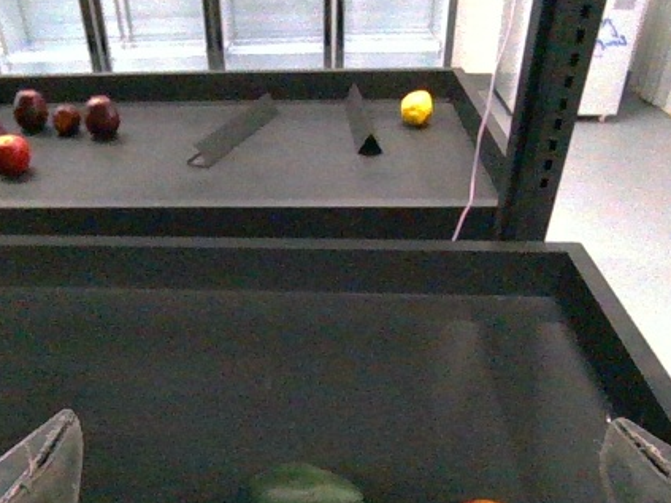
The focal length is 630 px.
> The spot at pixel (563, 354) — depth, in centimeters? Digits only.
76.6
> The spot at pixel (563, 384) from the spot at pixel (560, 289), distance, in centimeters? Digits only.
17.2
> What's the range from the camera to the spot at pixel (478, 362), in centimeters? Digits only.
74.5
